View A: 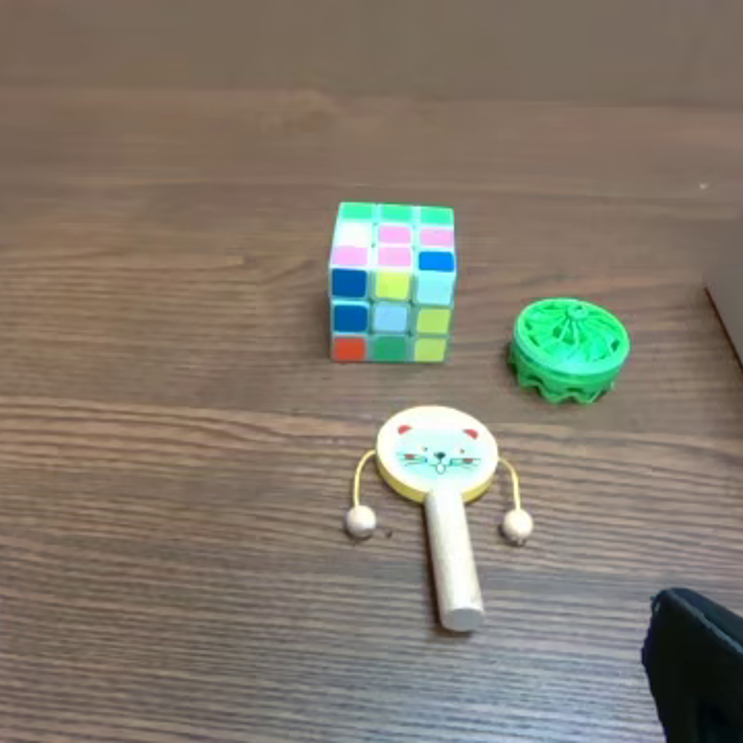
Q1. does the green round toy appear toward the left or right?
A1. right

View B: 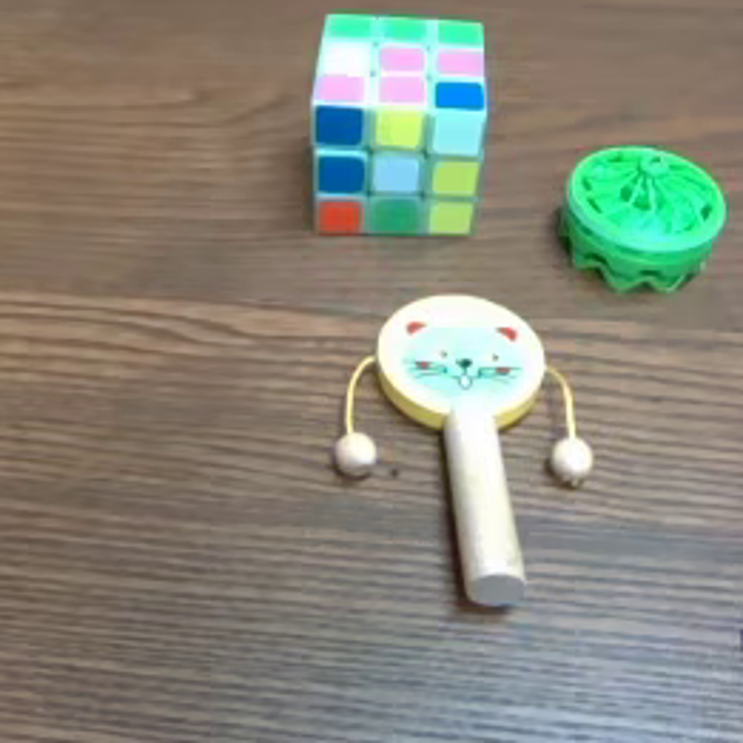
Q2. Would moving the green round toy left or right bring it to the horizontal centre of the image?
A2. left

